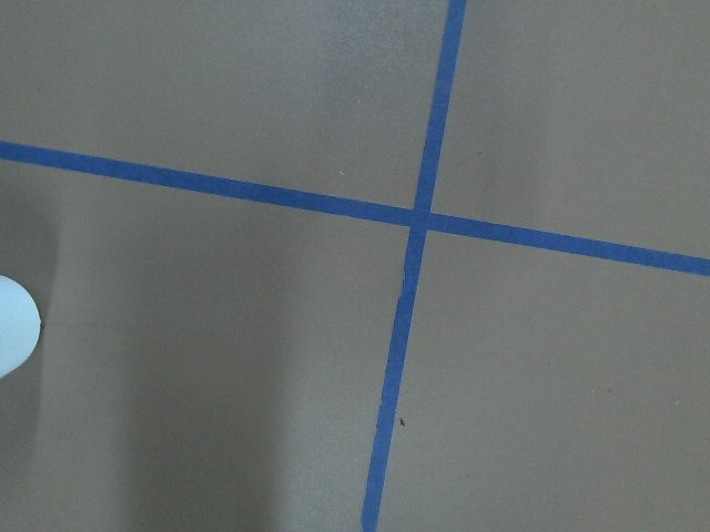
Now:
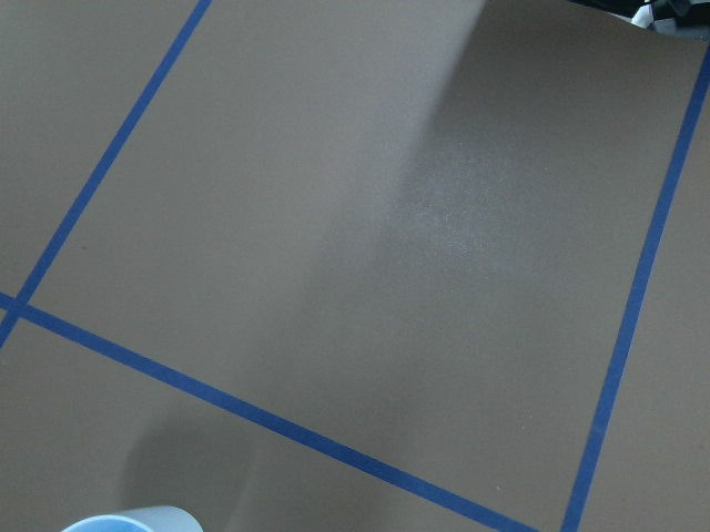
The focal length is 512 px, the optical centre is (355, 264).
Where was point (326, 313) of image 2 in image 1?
[98, 18]
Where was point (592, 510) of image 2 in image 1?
[446, 171]
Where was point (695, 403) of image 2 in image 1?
[548, 30]
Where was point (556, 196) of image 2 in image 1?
out of view
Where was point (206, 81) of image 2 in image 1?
out of view
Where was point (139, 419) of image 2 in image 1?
out of view
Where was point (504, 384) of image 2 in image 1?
[328, 55]
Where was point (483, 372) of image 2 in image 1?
[301, 48]
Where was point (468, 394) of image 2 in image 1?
[289, 76]
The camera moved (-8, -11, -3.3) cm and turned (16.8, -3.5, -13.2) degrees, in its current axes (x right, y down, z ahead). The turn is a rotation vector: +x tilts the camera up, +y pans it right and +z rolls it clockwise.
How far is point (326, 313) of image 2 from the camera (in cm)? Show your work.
In image 1: (98, 18)
Lens distortion: small
With the camera's turn undone = (98, 18) rotated by (-16.8, 3.5, 13.2) degrees = (198, 146)
Parallax in y = 146 - 313 = -167 px
Pixels from centre = 146 - 264 = -118 px
Depth = (focal length * move down - pixels from centre * move ahead) / parallax = (512 * (-11) - (-118) * (-3.3)) / (-167) = (-5632 - 389.4) / (-167) = -6021.4 / (-167) = 36.1 cm
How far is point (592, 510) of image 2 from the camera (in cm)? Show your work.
In image 1: (446, 171)
Lens distortion: small
With the camera's turn undone = (446, 171) rotated by (-16.8, 3.5, 13.2) degrees = (480, 348)
Parallax in y = 348 - 510 = -162 px
Pixels from centre = 348 - 264 = 84 px
Depth = (focal length * move down - pixels from centre * move ahead) / parallax = (512 * (-11) - 84 * (-3.3)) / (-162) = (-5632 - (-277.2)) / (-162) = -5354.8 / (-162) = 33.1 cm
